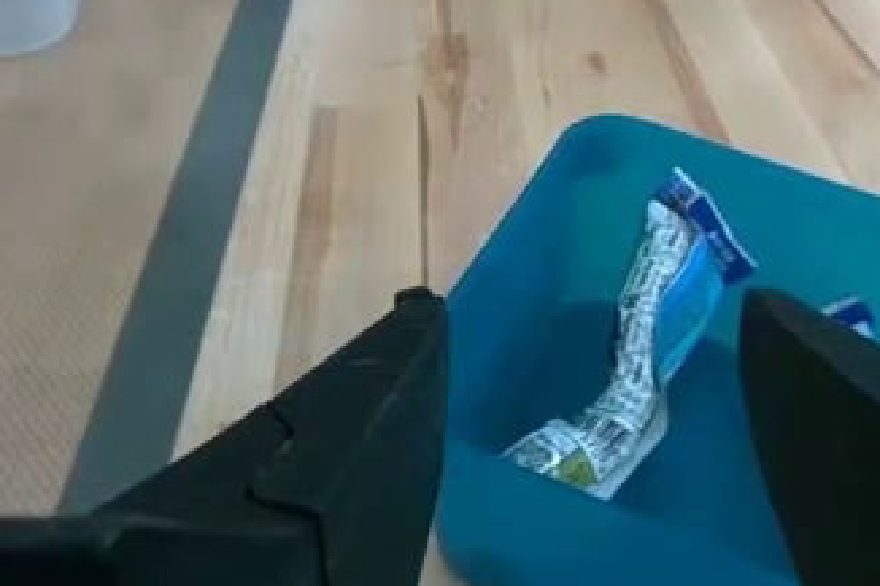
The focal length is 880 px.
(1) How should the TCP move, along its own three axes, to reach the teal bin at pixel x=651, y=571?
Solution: 14 millimetres to the right, 77 millimetres down, 41 millimetres forward
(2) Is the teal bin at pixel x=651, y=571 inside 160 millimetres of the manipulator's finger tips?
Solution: yes
